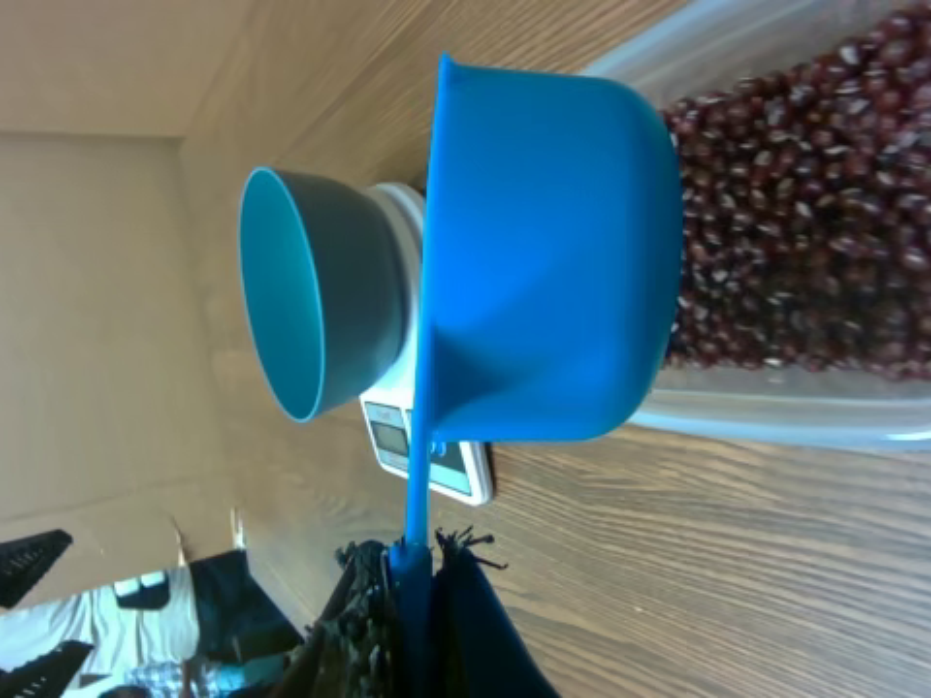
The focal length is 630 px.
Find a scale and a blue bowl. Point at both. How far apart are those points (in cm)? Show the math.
Scale: pixel (458, 458), depth ≈ 41.4 cm
Blue bowl: pixel (319, 262), depth ≈ 34.2 cm
Gap in the image plane ≈ 14.3 cm
Depth gap = 41.4 − 34.2 = 7.2 cm
Total distance = √(gap in the image plane² + depth gap²) = √(14.3² + 7.2²) = 16.0 cm
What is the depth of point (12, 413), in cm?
103.0
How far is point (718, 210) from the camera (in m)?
0.20
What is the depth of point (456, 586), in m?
0.07
